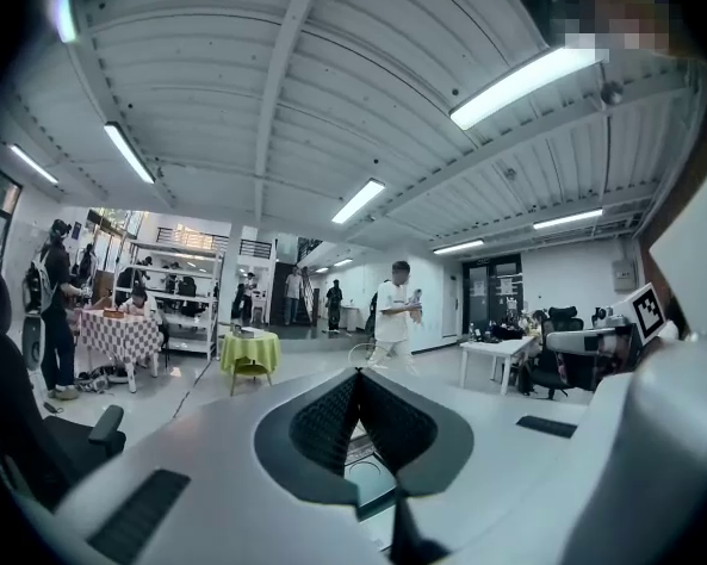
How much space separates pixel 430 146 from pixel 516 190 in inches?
62.28

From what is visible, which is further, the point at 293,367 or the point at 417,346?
the point at 417,346

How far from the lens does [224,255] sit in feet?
9.969

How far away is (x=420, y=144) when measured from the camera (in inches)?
61.71

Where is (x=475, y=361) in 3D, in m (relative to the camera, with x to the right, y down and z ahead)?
(2.478, 1.649, 3.082)

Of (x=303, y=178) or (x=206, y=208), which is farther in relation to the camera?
(x=206, y=208)

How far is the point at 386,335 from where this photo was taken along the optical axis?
1958 millimetres

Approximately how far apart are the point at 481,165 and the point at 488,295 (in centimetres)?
405.0

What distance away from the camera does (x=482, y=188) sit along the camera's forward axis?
6.782 ft

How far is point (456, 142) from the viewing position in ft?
4.681

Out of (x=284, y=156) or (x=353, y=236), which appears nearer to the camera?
(x=284, y=156)

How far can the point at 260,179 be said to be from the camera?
6.549 ft

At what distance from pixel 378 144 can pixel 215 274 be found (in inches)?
119.67

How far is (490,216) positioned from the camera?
8.984 ft

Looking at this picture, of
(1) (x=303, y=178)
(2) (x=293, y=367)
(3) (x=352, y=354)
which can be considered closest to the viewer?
(1) (x=303, y=178)

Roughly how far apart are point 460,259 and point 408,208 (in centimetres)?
301.1

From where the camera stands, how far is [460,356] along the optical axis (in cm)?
352.7

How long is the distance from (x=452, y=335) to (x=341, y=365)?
342.7cm

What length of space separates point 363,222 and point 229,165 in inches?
98.30

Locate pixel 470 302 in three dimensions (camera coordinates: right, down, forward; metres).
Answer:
(3.446, 0.598, 4.714)

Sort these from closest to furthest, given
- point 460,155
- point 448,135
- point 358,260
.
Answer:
point 448,135 < point 460,155 < point 358,260

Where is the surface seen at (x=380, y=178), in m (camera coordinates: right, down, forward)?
(0.365, -1.426, 2.220)

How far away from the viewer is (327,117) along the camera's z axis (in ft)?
4.396
